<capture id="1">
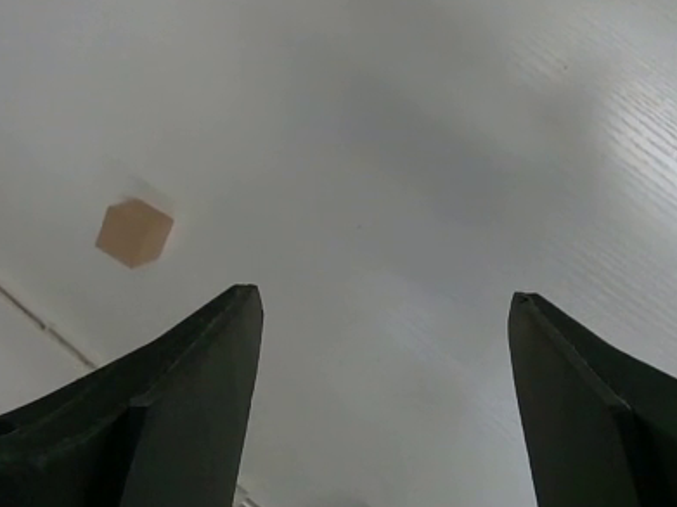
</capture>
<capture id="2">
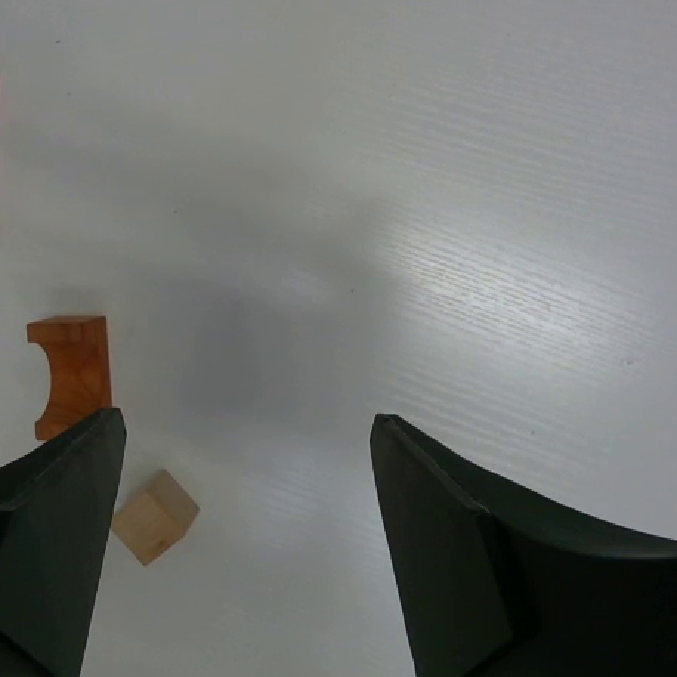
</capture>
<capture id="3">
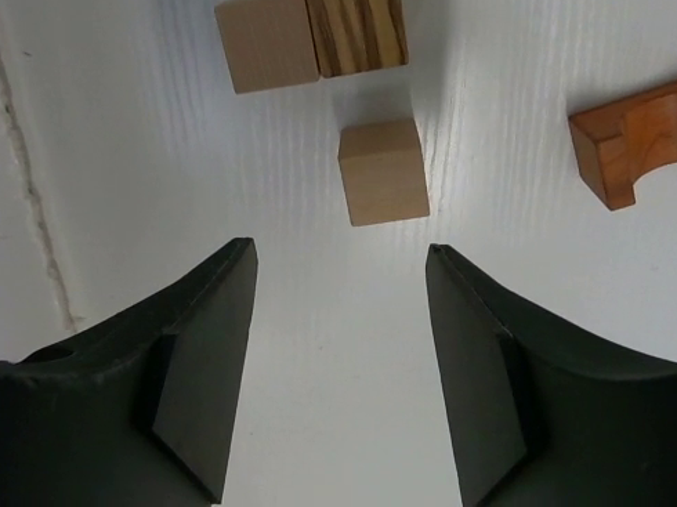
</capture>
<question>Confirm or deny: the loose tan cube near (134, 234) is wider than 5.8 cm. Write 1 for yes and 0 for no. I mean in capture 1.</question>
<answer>0</answer>
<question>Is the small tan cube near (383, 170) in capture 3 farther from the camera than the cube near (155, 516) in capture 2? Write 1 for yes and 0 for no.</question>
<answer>0</answer>
